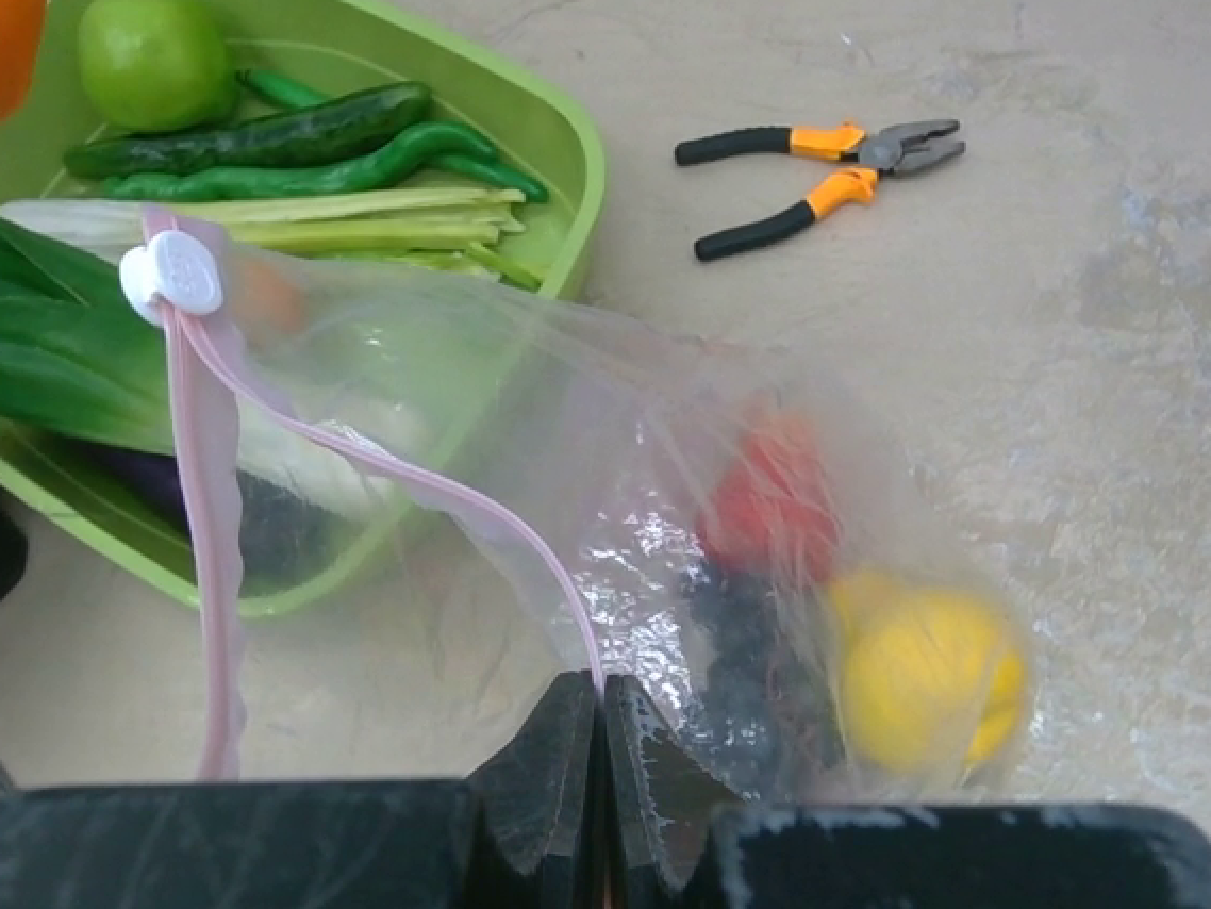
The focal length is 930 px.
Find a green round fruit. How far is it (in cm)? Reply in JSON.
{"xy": [154, 62], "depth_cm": 48.0}
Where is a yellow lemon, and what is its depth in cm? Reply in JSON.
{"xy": [926, 669], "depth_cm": 33.0}
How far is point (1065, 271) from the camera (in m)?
0.436
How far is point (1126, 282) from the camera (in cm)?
42.9
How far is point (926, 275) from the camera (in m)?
0.447
